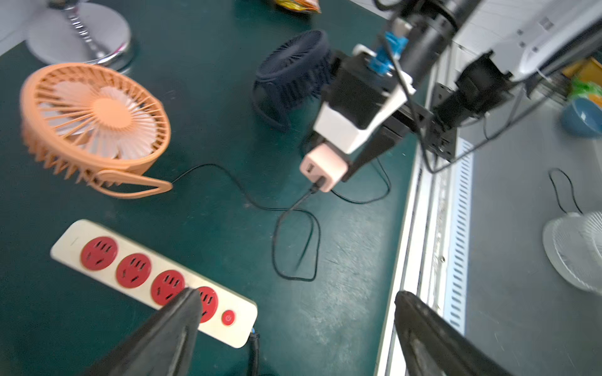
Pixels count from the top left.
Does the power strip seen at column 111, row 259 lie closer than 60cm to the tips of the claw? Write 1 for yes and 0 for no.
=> 1
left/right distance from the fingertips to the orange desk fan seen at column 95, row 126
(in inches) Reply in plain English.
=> For the fingers to line up with the orange desk fan seen at column 95, row 126, the hand should shift 8.5in left.
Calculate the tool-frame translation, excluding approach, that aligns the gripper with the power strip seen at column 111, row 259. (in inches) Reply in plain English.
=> Aligning the claw with the power strip seen at column 111, row 259 in the gripper's frame takes 8.5in left and 3.8in down.
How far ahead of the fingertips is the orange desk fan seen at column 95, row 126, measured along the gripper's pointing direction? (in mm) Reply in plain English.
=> For the fingertips to be even with the orange desk fan seen at column 95, row 126, the arm must advance 162mm.
